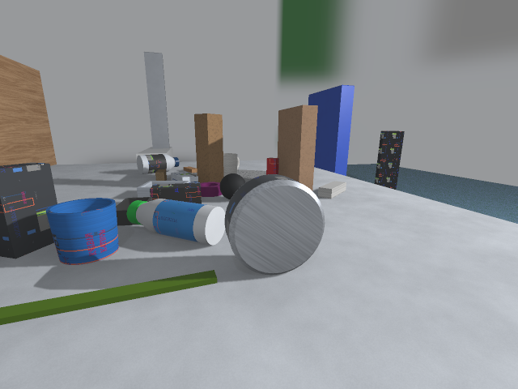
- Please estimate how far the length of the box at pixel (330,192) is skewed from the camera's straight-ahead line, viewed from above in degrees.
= 36
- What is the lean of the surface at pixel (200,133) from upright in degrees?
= 0
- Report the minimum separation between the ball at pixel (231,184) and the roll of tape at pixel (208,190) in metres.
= 0.017
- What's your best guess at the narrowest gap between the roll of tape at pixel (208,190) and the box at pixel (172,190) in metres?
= 0.024
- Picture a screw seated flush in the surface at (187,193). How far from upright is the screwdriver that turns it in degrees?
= 90
